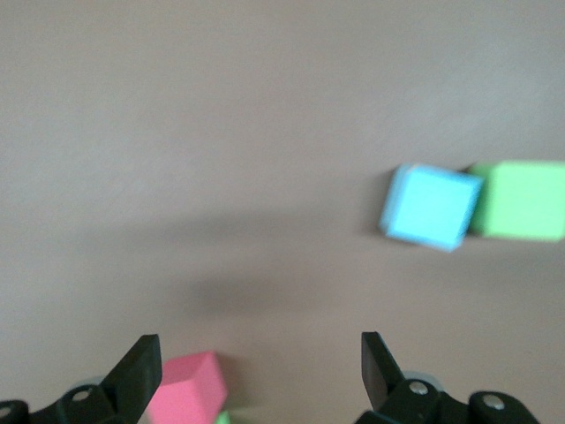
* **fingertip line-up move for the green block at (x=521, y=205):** 20.7cm right, 5.3cm up
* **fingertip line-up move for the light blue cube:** 13.7cm right, 5.3cm up
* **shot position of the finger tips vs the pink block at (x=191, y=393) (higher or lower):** higher
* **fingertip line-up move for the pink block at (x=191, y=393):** 8.2cm left, 14.3cm down
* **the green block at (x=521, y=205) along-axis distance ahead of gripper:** 12.0cm
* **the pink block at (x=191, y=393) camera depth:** 34.5cm
